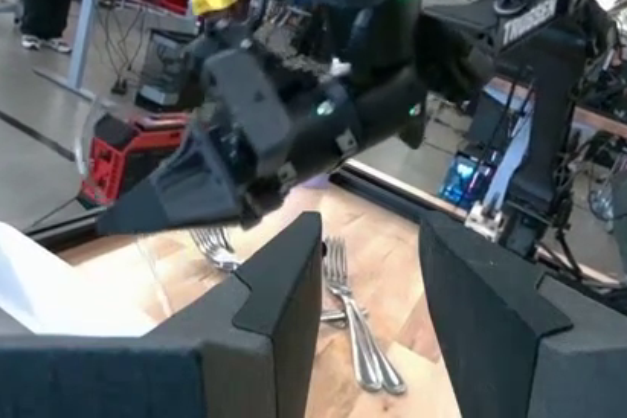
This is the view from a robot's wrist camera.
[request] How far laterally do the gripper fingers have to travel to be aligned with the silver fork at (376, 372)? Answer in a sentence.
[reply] Compared with the fingertips, the silver fork at (376, 372) sits off to the side by 2.9 centimeters to the right.
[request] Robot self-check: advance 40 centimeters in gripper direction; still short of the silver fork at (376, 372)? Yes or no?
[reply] No
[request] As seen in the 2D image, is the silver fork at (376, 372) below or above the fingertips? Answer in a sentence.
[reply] The silver fork at (376, 372) appears below the fingertips in the 2D image.
